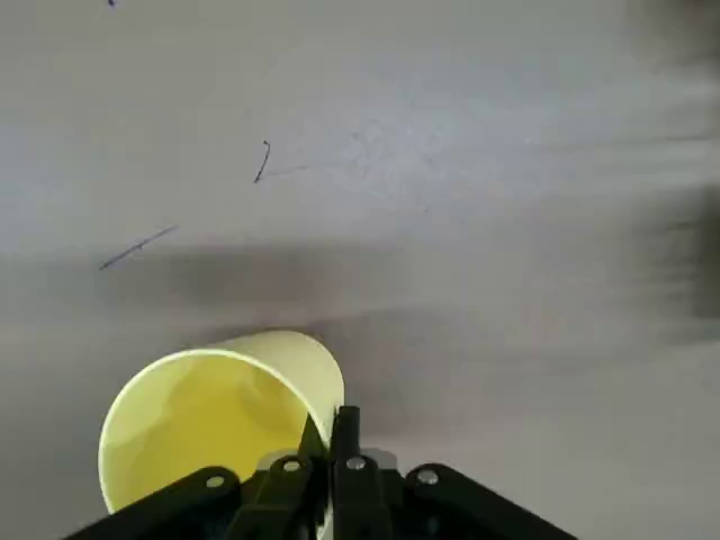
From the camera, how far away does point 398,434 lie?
23.6 cm

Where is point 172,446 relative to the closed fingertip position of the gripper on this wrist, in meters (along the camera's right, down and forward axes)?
(-0.070, 0.018, 0.024)

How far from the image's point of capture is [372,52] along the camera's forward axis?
0.208 metres

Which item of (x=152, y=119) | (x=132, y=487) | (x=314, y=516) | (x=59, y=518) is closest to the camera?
(x=314, y=516)

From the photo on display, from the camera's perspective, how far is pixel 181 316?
221mm

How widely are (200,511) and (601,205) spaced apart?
223mm

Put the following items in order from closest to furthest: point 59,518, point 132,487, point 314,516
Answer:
point 314,516 < point 132,487 < point 59,518

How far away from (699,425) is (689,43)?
0.671ft

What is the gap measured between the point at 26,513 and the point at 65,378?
7.8 centimetres

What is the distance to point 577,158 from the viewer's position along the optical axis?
0.722 ft

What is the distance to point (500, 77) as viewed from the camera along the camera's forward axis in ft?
0.698

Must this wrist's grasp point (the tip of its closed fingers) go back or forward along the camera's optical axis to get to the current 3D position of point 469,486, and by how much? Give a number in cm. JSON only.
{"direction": "back", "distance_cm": 5.7}

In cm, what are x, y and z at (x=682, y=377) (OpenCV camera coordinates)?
(17.8, 5.9, 24.0)

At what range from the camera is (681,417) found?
24.3 cm

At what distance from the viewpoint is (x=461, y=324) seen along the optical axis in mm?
229

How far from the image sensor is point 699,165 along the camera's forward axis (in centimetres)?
22.4

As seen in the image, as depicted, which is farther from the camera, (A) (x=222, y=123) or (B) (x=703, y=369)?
(B) (x=703, y=369)

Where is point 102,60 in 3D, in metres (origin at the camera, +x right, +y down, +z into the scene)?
(-0.121, -0.099, 0.202)

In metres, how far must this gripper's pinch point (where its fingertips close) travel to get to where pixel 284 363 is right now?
0.029

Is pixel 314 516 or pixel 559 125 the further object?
pixel 559 125

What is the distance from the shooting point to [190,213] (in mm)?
214

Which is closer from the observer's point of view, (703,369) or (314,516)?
(314,516)

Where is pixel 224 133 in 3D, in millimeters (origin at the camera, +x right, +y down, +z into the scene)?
(-66, -67, 210)

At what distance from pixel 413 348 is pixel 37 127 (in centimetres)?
21.2

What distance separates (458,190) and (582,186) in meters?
0.065

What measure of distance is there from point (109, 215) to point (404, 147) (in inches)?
5.85

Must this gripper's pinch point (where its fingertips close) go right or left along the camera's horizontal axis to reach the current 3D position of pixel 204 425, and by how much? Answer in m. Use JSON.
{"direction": "left", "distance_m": 0.063}
